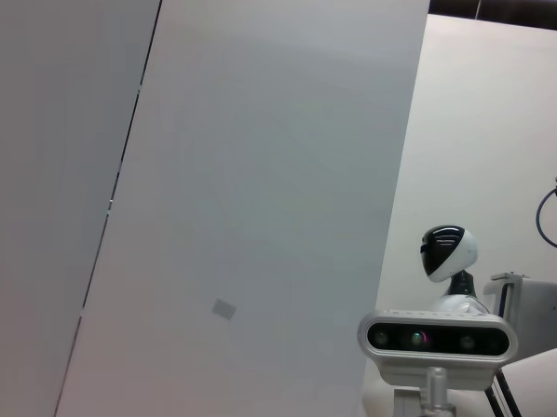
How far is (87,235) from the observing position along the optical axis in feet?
2.505

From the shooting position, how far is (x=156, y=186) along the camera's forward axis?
81.1cm

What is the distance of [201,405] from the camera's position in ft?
2.482

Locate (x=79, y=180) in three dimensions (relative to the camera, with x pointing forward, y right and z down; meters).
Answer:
(0.721, -0.253, -0.036)

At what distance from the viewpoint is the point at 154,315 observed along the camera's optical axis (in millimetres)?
781

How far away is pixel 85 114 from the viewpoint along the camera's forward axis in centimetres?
70.6

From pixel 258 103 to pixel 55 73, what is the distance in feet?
0.948

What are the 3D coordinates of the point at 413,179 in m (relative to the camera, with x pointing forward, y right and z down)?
(2.768, 0.651, -0.142)

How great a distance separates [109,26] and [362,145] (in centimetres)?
37.0

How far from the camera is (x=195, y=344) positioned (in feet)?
2.524

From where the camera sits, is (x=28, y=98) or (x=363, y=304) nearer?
(x=28, y=98)

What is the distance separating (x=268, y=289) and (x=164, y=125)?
0.283m

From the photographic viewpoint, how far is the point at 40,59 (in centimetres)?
60.0

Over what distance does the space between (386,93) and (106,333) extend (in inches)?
20.21

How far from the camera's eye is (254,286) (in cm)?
77.5

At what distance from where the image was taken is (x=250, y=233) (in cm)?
78.8

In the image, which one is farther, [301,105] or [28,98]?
[301,105]

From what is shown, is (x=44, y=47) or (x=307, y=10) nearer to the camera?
(x=44, y=47)

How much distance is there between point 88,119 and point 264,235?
0.277m

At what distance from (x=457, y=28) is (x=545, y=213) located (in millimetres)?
1020

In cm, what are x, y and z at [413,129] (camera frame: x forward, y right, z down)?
(281.7, 66.2, -38.8)
